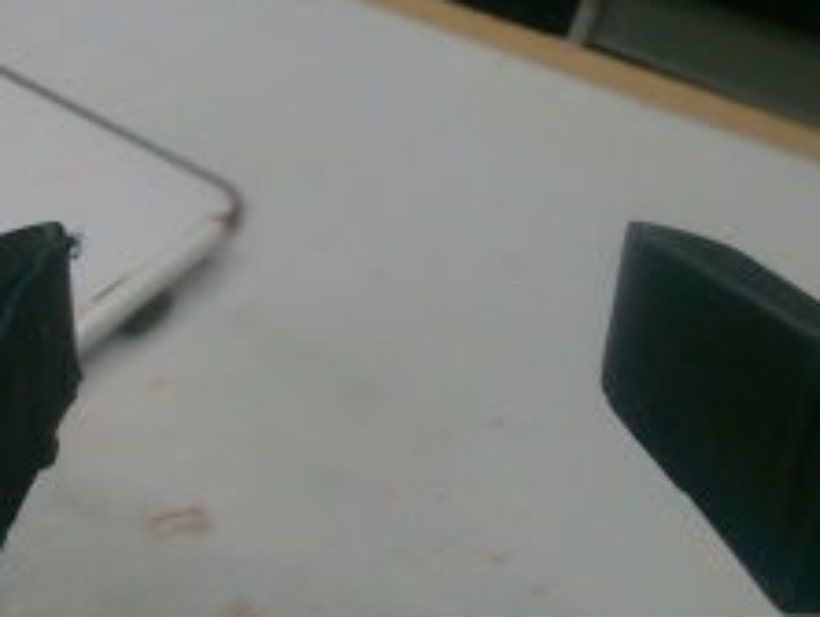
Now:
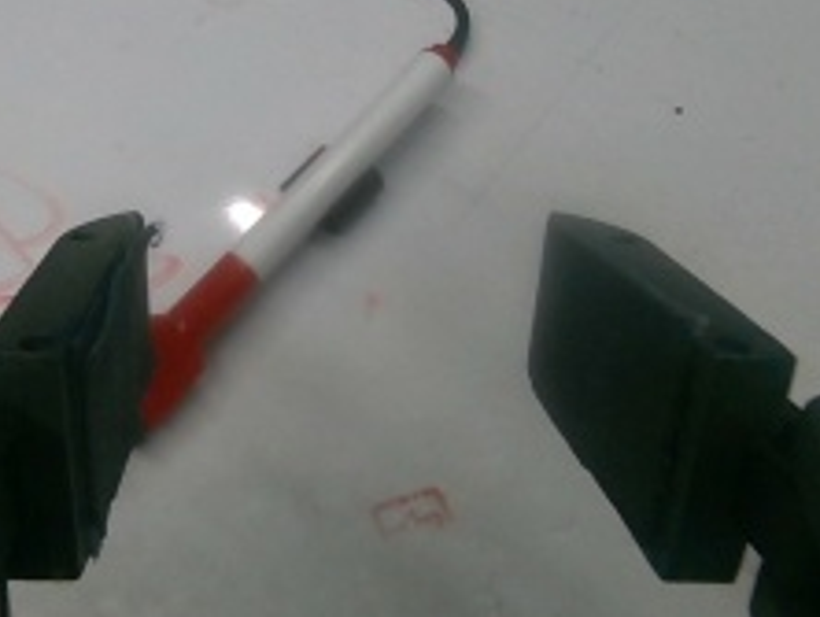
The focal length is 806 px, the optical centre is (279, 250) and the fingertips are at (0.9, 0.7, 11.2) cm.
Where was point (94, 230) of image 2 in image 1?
[0, 245]
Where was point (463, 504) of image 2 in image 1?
[219, 519]
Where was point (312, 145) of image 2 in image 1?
[118, 274]
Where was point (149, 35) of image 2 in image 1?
out of view
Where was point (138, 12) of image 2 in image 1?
out of view
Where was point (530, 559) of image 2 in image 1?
[265, 555]
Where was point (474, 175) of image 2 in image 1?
[239, 306]
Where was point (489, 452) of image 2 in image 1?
[238, 485]
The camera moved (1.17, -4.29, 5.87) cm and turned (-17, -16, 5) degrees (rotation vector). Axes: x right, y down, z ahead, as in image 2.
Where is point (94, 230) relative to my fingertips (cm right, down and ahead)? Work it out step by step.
Match in image 1: (0, 245)
Lens distortion: small
Corrected for the turn = (0, 245) rotated by (17, 16, -5) degrees = (220, 19)
Shift in y = 19 - 230 = -211 px
Pixels from centre = 19 - 250 = -231 px
Depth = (focal length · move down - pixels from centre · move ahead) / shift = (806 · (-4.29) - (-231) · 5.87) / (-211) = (-3457.74 - (-1355.97)) / (-211) = -2101.77 / (-211) = 10.0 cm
Right of the camera = (x - centre x) · depth / focal length = (94 - 279) · 10.0 / 806 = -2.3 cm
Down from the camera = (y - centre y) · depth / focal length = (230 - 250) · 10.0 / 806 = -0.2 cm
From the fingertips = (right, down, depth) - fingertips = (-2.3, -0.2, 10.0) - (0.9, 0.7, 11.2) = (-3.2, -0.9, -1.2) cm
Between the fingers? maybe
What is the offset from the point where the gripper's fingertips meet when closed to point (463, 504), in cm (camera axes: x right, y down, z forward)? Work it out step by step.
Match in image 1: (219, 519)
Lens distortion: small
Corrected for the turn = (219, 519) rotated by (17, 16, -5) degrees = (458, 266)
Shift in y = 266 - 504 = -238 px
Pixels from centre = 266 - 250 = 16 px
Depth = (focal length · move down - pixels from centre · move ahead) / shift = (806 · (-4.29) - 16 · 5.87) / (-238) = (-3457.74 - 93.92) / (-238) = -3551.66 / (-238) = 14.9 cm
Right of the camera = (x - centre x) · depth / focal length = (463 - 279) · 14.9 / 806 = 3.4 cm
Down from the camera = (y - centre y) · depth / focal length = (504 - 250) · 14.9 / 806 = 4.7 cm
From the fingertips = (right, down, depth) - fingertips = (3.4, 4.7, 14.9) - (0.9, 0.7, 11.2) = (2.5, 4.0, 3.7) cm
Between the fingers? no
